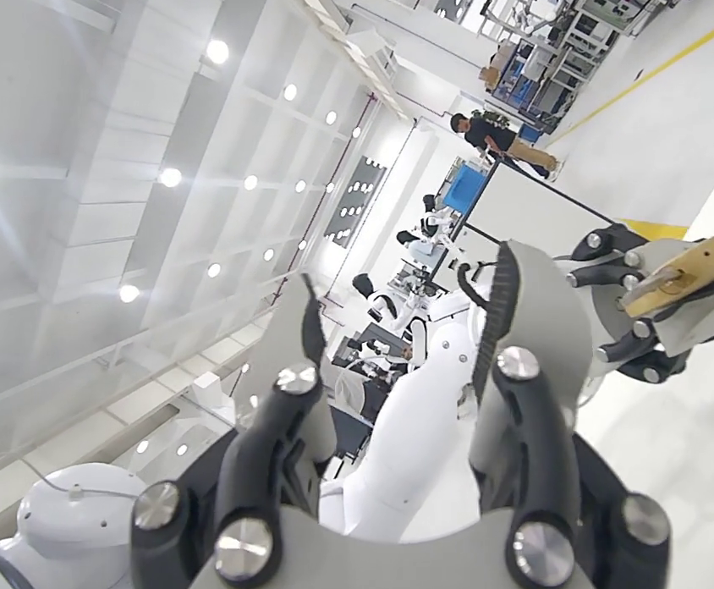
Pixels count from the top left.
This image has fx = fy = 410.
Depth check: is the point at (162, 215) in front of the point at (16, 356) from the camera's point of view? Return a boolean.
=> False
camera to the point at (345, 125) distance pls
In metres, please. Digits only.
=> 6.31
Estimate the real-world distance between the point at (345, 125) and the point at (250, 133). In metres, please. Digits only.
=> 2.00
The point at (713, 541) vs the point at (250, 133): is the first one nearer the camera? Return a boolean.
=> True
